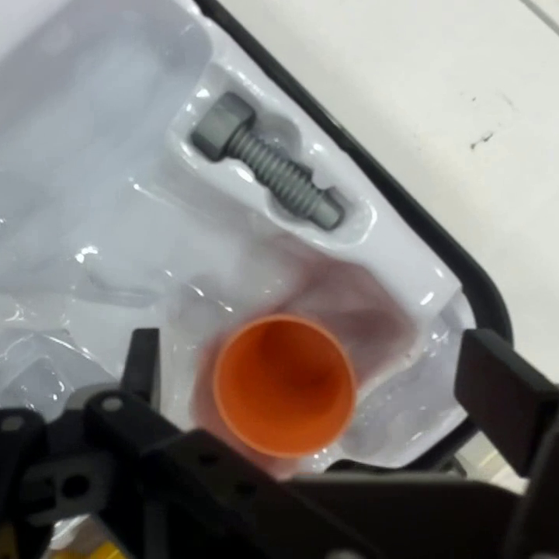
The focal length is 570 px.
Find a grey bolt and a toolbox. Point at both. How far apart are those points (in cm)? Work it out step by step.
Grey bolt: at (264, 158), depth: about 17.8 cm
Toolbox: at (58, 195), depth: about 21.3 cm
Offset in the image plane: about 7.4 cm
Depth offset = 21.3 - 17.8 = 3.5 cm
Distance = sqrt(offset in the image plane^2 + depth offset^2) = sqrt(7.4^2 + 3.5^2) = 8.2 cm
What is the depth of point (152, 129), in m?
0.205
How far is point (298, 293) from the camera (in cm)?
20.9
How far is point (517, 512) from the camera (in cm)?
7.8
